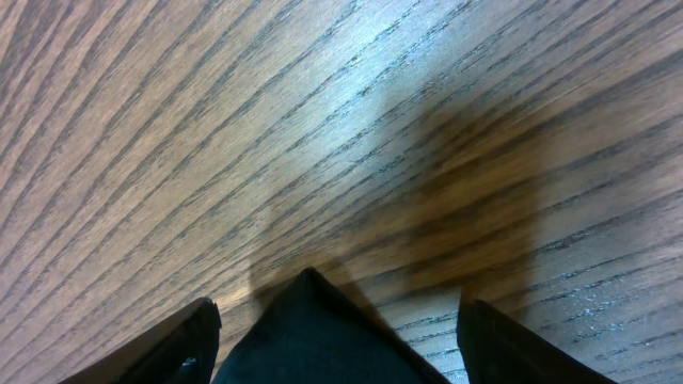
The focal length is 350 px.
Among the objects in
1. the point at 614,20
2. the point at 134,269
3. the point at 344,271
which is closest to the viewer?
the point at 614,20

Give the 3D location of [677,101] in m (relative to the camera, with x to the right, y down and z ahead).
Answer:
(0.072, -0.019, 0.073)

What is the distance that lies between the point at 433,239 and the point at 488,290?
2.0 cm

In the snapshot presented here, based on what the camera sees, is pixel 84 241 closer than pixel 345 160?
No

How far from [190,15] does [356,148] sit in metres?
0.064

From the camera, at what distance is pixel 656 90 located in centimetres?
7.4

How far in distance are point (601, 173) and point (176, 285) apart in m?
0.135

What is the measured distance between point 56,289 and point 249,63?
0.132m

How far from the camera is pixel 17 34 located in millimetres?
122

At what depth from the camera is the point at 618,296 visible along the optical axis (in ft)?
0.278

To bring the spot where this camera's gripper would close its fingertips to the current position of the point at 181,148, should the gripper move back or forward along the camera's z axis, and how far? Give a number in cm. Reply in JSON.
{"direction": "forward", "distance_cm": 1.8}

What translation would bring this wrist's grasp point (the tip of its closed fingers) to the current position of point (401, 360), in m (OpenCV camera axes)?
(0.020, 0.017, 0.011)

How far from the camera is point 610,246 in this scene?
0.272 feet

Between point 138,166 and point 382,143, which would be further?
point 138,166

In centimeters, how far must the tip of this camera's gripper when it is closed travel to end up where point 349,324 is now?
1.5

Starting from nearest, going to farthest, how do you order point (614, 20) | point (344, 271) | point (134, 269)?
1. point (614, 20)
2. point (344, 271)
3. point (134, 269)

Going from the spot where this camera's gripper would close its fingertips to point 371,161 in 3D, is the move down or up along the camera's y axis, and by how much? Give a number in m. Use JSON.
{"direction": "up", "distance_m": 0.043}

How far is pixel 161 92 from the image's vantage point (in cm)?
11.0

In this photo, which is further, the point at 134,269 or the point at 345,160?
the point at 134,269

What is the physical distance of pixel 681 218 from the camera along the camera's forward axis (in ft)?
0.255

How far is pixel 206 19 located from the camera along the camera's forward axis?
0.101 metres

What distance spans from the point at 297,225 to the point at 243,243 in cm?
2.1

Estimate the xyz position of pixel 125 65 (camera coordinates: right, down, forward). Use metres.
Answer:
(-0.070, -0.041, 0.112)

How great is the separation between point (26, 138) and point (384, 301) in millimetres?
147

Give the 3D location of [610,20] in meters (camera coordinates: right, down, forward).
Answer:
(0.059, -0.037, 0.074)

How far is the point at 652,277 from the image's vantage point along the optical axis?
82mm

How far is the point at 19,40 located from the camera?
0.402ft
